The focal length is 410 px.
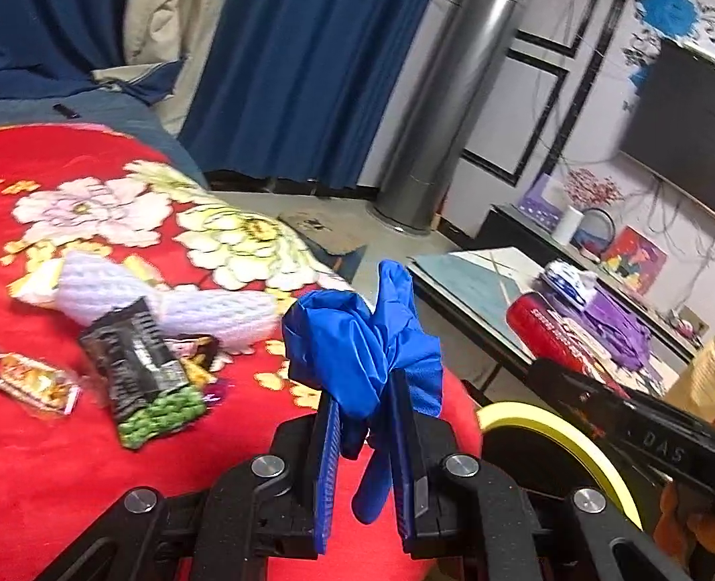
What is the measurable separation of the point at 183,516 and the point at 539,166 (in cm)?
251.6

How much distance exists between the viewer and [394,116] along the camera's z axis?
93.41 inches

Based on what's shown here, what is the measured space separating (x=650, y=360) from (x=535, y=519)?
4.385ft

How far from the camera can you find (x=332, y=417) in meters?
0.094

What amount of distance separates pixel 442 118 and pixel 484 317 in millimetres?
1701

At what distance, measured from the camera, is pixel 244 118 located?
69.70 inches

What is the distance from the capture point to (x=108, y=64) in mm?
1189

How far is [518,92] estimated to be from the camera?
2164 millimetres

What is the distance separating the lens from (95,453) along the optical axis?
0.545ft

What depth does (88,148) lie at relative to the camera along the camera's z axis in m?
0.447

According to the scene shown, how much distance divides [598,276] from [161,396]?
1967 millimetres

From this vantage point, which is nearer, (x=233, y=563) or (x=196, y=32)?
(x=233, y=563)

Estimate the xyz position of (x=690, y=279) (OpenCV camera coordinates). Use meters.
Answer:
(1.713, -0.059, 1.613)

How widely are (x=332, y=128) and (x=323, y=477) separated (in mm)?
2276

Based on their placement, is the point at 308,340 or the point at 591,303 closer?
the point at 308,340

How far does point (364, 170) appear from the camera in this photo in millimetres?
2500

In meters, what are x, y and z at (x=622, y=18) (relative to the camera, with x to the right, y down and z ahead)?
(1.538, -1.582, 1.628)

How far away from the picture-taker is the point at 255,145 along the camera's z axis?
1915 mm

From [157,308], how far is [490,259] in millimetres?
1123

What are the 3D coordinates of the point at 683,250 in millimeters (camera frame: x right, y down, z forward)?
(1681, -208, 1630)

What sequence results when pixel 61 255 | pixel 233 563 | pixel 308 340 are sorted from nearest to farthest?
pixel 233 563 → pixel 308 340 → pixel 61 255

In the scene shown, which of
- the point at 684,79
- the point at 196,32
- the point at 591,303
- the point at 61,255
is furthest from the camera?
the point at 684,79
